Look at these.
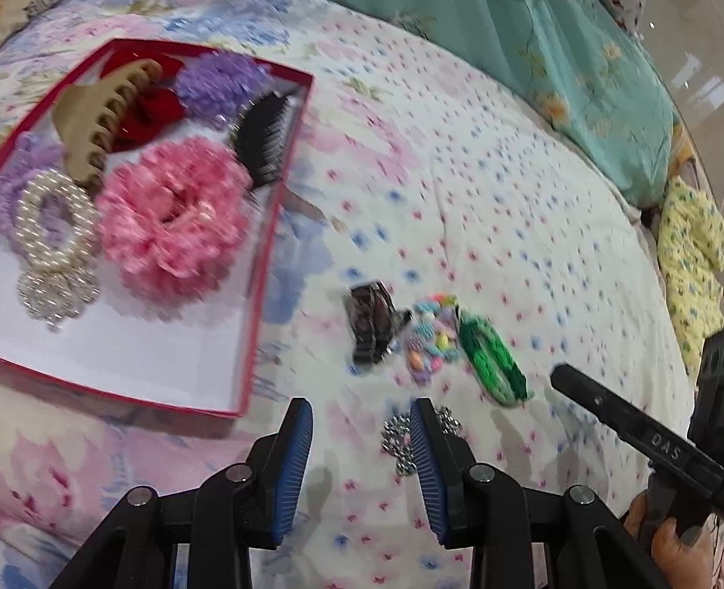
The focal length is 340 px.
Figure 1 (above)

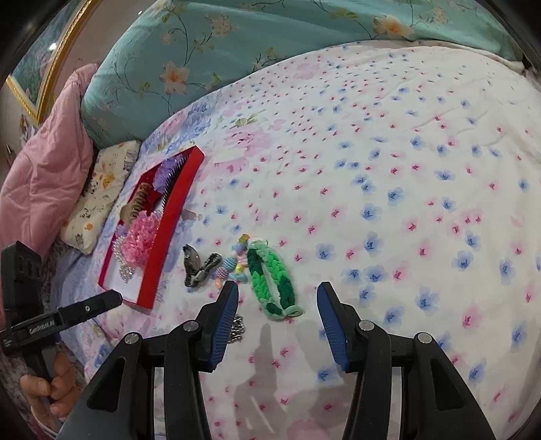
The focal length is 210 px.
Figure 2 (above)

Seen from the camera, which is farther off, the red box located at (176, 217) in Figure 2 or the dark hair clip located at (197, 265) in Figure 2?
the red box
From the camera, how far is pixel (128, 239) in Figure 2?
approximately 28.1 centimeters
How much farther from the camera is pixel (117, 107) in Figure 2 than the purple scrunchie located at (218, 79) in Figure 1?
24.1 centimeters
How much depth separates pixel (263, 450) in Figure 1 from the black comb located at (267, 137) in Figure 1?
approximately 12.5 centimeters
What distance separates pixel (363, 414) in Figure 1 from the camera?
approximately 19.2 centimeters
